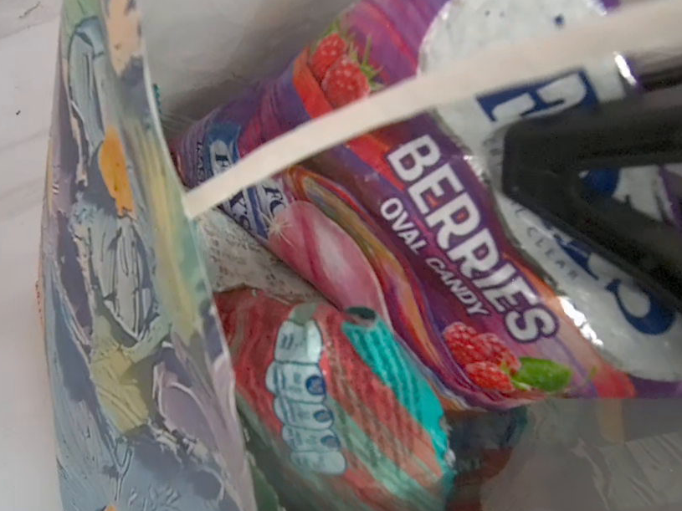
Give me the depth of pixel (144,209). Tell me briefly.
Somewhere near 9.3 centimetres.
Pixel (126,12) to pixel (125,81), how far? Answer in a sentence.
I'd say 1.0 centimetres.
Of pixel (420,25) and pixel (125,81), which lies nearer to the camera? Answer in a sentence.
Pixel (125,81) sits closer.
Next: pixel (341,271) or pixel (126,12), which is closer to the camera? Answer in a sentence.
Pixel (126,12) is closer.
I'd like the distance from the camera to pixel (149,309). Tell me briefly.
Approximately 10.0 centimetres.
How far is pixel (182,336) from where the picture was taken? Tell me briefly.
Depth: 9.0 centimetres.
